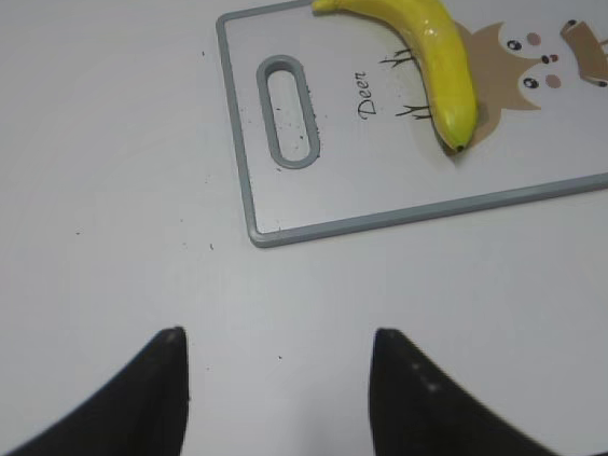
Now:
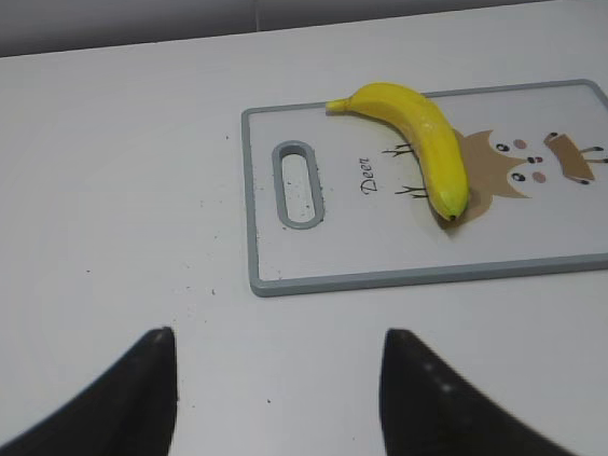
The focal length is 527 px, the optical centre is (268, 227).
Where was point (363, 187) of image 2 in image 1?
[361, 110]
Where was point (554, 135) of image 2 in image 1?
[572, 23]
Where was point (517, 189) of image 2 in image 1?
[529, 98]
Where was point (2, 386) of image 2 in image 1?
[18, 365]
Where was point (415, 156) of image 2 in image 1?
[417, 66]
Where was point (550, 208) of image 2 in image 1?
[563, 120]
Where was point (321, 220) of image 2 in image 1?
[318, 156]
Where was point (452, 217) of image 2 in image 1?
[459, 147]
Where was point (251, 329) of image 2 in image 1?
[255, 286]
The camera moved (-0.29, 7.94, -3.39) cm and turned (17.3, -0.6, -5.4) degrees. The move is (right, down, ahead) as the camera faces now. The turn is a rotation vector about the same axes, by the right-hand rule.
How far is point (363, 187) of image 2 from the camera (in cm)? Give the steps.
Match in image 1: (361, 110)
Lens distortion: small
Corrected for the turn = (361, 110) rotated by (-17.3, 0.6, 5.4) degrees = (368, 280)
Shift in y = 280 - 187 = 93 px
Pixels from centre = 280 - 227 = 53 px
Depth = (focal length * move down - pixels from centre * move ahead) / shift = (527 * 7.94 - 53 * (-3.39)) / 93 = (4184.38 - (-179.67)) / 93 = 4364.05 / 93 = 46.9 cm
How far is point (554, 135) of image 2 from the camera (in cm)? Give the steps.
Match in image 1: (572, 23)
Lens distortion: small
Corrected for the turn = (572, 23) rotated by (-17.3, 0.6, 5.4) degrees = (571, 218)
Shift in y = 218 - 135 = 83 px
Pixels from centre = 218 - 227 = -9 px
Depth = (focal length * move down - pixels from centre * move ahead) / shift = (527 * 7.94 - (-9) * (-3.39)) / 83 = (4184.38 - 30.51) / 83 = 4153.87 / 83 = 50.0 cm
